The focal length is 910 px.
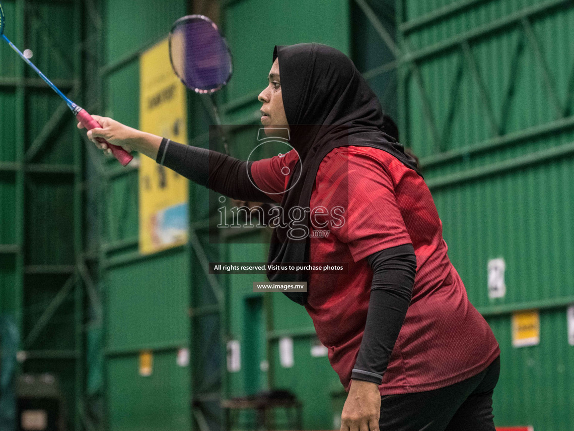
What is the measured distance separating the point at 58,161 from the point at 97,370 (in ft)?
15.3

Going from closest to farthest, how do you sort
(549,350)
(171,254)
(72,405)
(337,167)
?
(337,167), (549,350), (171,254), (72,405)

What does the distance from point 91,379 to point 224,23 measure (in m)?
8.26

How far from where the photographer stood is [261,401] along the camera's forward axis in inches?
475

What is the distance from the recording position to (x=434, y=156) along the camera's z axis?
10.8 m

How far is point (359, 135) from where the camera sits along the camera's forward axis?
246 cm

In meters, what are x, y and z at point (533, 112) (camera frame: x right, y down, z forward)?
(2.62, -1.09, 9.67)

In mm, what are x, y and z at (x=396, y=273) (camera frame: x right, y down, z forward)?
(268, 141, 2226)

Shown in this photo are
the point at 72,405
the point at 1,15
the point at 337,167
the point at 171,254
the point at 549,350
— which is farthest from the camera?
the point at 72,405

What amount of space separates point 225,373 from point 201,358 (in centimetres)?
129

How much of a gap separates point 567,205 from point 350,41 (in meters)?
4.25

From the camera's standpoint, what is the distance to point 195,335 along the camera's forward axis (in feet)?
50.9

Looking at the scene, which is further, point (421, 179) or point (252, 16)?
point (252, 16)

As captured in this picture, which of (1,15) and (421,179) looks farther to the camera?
(1,15)

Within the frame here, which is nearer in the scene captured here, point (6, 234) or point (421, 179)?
point (421, 179)

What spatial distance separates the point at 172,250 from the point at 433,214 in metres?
14.0

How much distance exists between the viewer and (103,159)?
1936 cm

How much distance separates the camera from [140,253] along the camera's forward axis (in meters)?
17.5

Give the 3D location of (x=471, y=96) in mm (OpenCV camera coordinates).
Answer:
(2114, -1362, 10432)

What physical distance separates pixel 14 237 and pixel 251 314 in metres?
7.36

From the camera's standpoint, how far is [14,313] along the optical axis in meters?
18.8

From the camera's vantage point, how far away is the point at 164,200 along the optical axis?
16.2 m

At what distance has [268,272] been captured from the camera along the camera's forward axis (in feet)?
8.51
